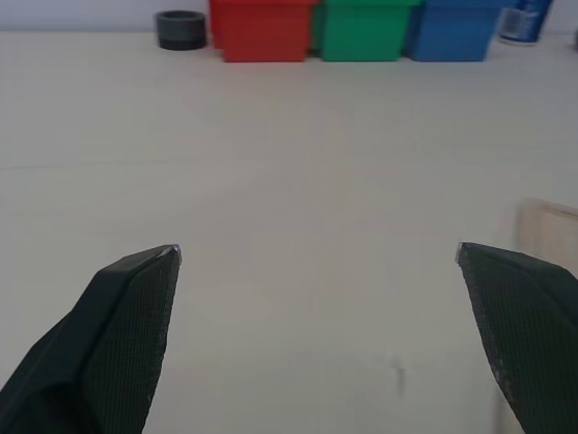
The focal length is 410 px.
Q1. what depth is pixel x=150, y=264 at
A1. Maybe 3.3 in.

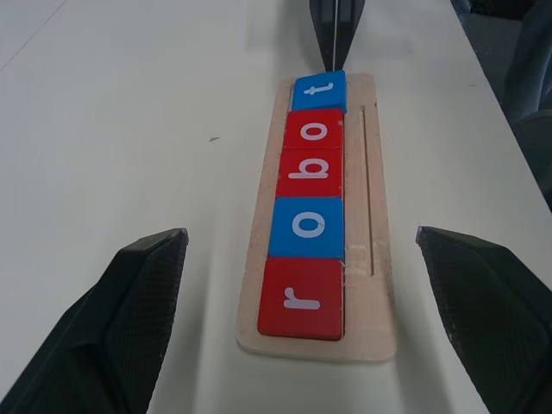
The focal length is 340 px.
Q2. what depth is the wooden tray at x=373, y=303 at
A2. Maybe 4.9 in.

